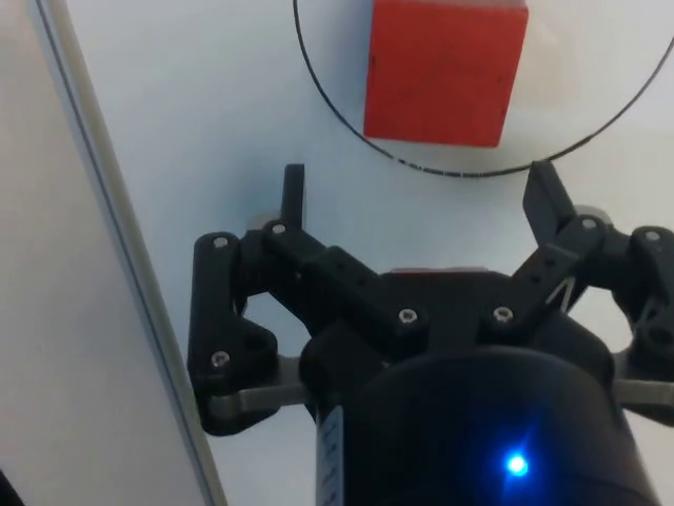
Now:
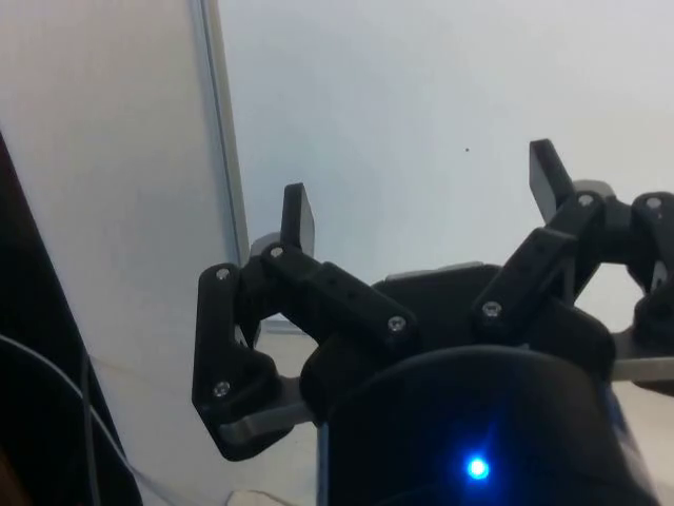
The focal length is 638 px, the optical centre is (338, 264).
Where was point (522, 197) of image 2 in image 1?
hidden
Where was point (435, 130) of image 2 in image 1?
hidden
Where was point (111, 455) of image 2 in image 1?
out of view
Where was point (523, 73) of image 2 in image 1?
hidden
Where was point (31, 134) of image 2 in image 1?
out of view
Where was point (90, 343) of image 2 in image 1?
out of view
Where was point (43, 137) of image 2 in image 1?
out of view
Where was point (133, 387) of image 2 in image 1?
out of view
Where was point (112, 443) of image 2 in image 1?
out of view
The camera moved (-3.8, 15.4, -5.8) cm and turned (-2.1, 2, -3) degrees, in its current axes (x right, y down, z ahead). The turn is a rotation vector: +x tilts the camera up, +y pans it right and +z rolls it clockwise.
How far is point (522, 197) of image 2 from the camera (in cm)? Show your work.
Match in image 1: hidden, so can't triangulate
Depth ~ 47.9 cm
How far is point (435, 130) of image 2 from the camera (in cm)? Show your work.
Match in image 1: hidden, so can't triangulate
Depth ~ 45.0 cm
